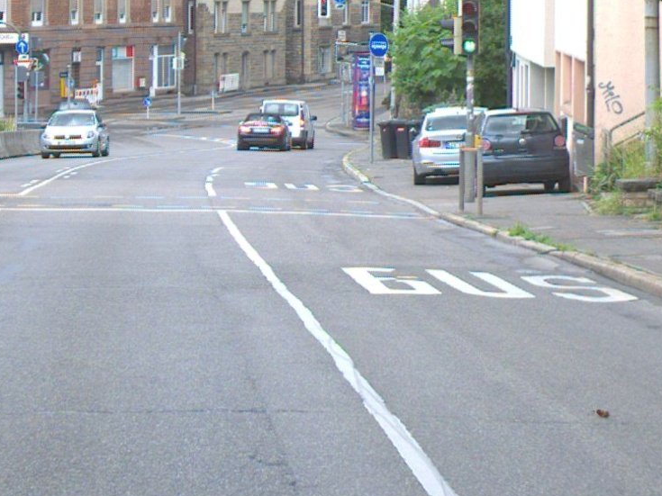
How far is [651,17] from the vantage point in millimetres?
48503

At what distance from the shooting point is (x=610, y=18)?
51967 mm

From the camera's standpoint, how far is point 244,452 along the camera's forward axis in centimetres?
1363

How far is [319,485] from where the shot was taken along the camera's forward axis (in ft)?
40.6

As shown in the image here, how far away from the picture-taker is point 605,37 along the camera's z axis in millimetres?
52281

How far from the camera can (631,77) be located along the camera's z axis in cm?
4864

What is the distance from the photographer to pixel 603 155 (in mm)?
47723

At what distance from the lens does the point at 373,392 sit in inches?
643

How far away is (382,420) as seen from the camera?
48.7 ft

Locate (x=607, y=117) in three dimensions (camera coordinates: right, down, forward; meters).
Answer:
(4.77, -2.23, 53.25)
